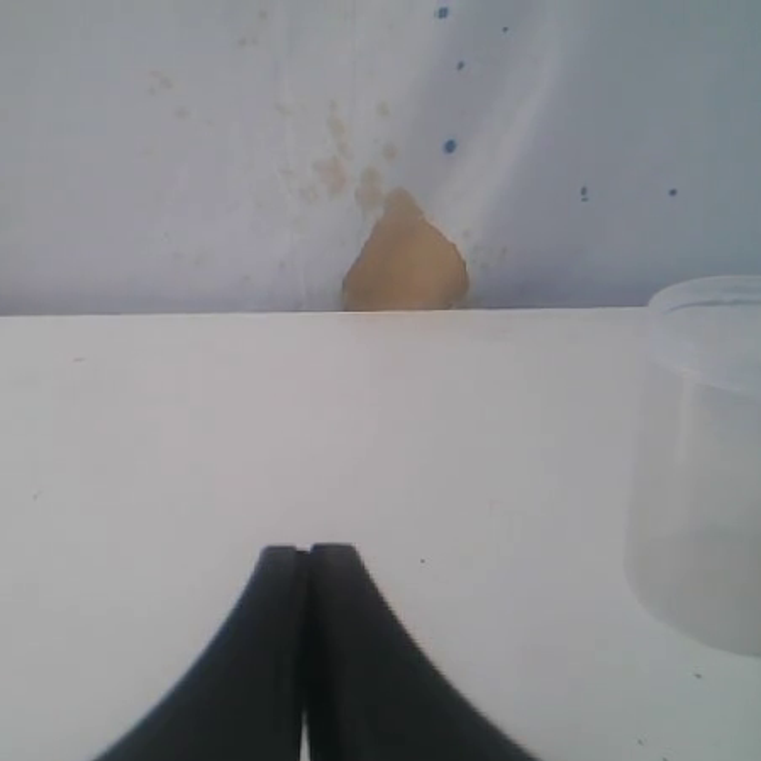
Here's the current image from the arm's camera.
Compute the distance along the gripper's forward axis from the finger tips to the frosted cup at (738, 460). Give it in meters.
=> 0.193 m
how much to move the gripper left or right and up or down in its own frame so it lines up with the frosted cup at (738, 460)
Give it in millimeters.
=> right: 171 mm, down: 76 mm
